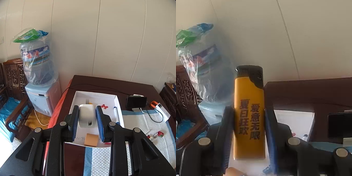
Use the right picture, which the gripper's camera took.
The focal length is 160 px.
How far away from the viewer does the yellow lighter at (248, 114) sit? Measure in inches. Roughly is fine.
4 in
